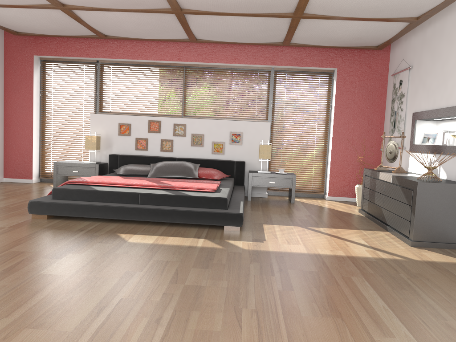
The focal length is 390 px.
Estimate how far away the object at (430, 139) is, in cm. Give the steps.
Edge pixels: (421, 143), (437, 133)
Actual size ≈ 23.4 cm
Size in the image = √((437 - 421)² + (143 - 133)²) = 19 px
Distance from the camera = focal length · actual size / size in the image = 390 · 23.4 / 19 = 480.3 cm
